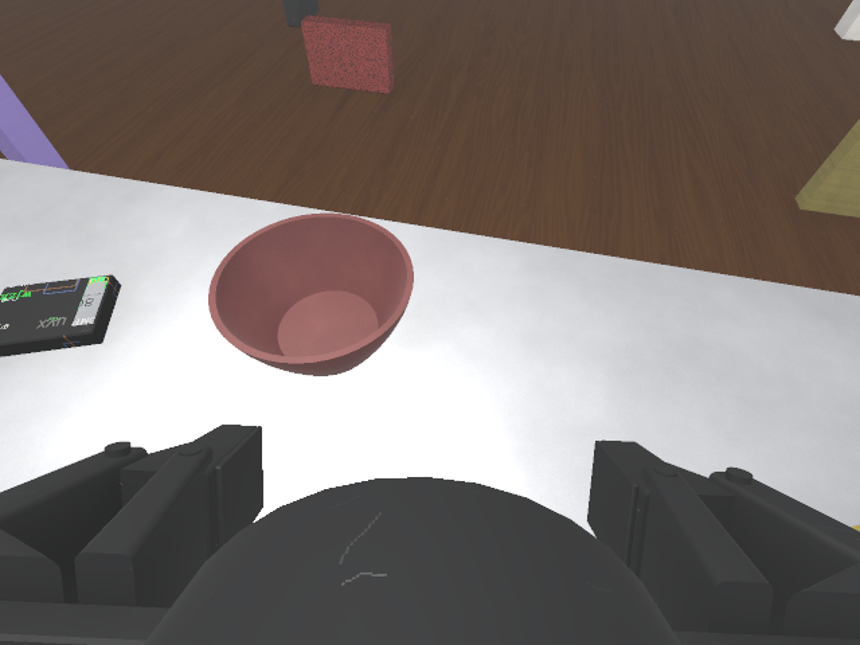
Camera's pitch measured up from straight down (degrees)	37
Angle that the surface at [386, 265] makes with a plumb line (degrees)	22
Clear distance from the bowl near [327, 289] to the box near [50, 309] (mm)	78
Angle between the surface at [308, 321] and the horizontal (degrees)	0
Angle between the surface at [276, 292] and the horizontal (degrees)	63
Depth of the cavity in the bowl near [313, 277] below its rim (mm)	38
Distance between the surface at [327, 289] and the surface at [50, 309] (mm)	140
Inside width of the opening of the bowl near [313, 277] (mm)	84
